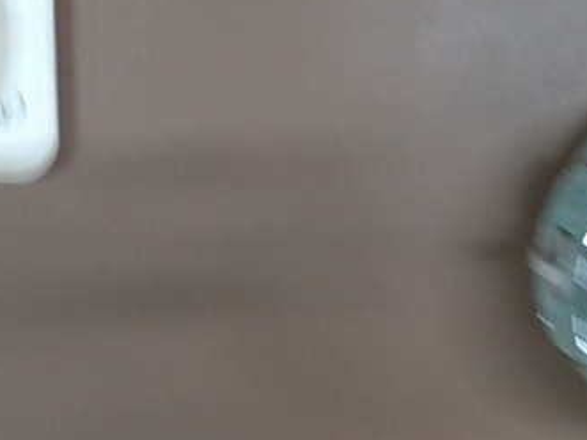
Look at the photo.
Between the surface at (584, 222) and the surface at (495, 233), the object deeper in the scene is the surface at (495, 233).
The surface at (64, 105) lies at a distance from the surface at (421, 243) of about 273 mm.
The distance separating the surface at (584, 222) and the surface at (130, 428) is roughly 367 mm.
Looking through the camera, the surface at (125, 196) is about 500 mm away.
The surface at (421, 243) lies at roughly 485 mm from the camera.
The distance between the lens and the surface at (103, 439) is 541 mm.
